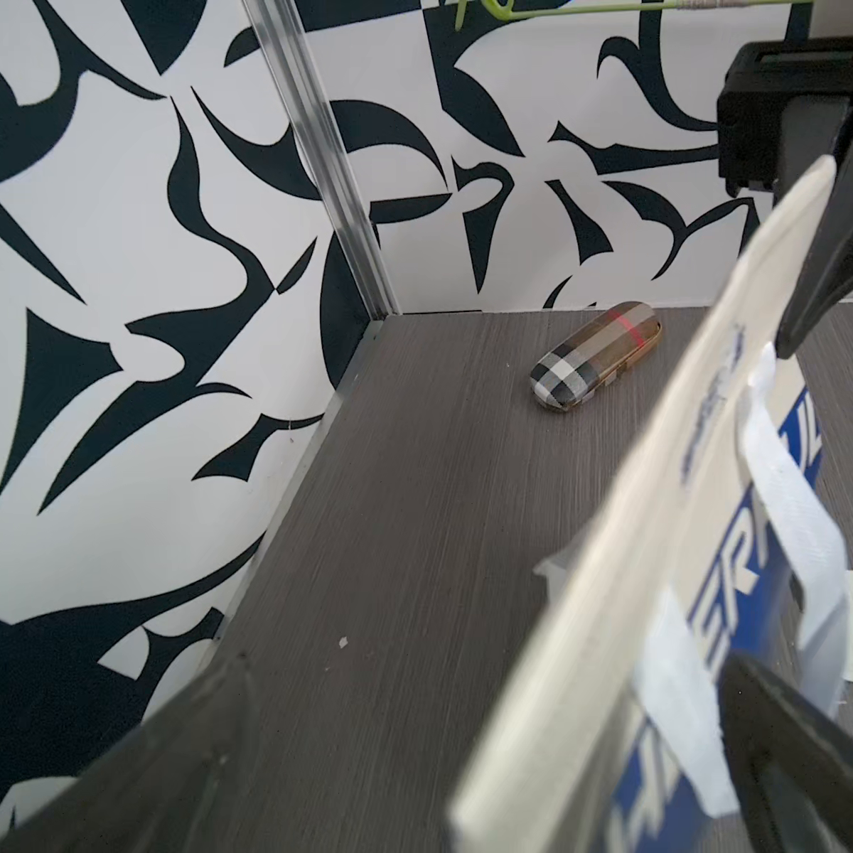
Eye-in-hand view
gripper opening for the plaid pouch:
0.060 meters
